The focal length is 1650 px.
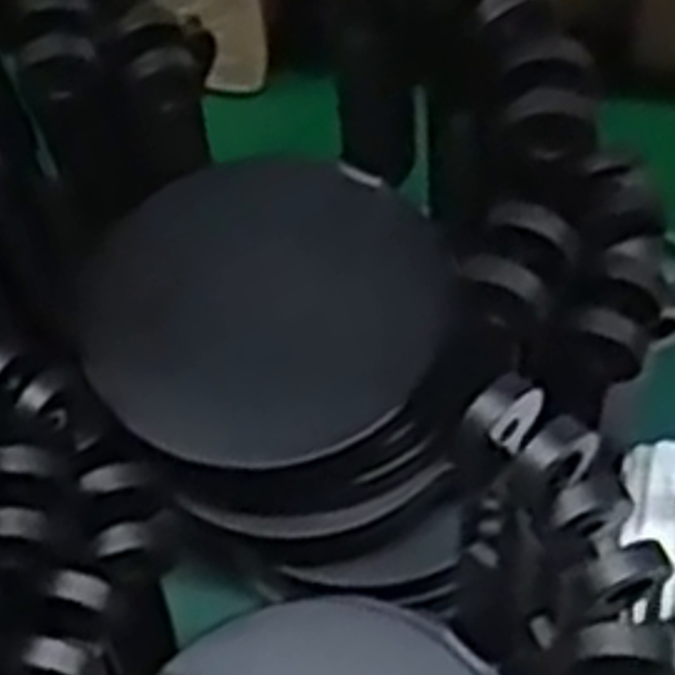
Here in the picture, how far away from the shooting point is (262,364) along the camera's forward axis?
1.441ft

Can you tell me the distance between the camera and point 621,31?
0.617 metres

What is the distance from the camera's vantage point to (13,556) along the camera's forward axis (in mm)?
361

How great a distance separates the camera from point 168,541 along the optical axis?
493 mm

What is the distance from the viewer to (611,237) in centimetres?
41.6

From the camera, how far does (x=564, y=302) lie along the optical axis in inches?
14.69

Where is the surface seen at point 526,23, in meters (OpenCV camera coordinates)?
(0.043, -0.072, 0.383)

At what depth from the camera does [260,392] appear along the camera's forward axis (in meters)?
0.436

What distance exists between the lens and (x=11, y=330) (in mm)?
429

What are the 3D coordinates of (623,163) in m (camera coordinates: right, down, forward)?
(0.071, -0.043, 0.416)

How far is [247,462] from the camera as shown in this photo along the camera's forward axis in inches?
16.88

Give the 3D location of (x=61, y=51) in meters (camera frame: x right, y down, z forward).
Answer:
(-0.069, -0.071, 0.409)
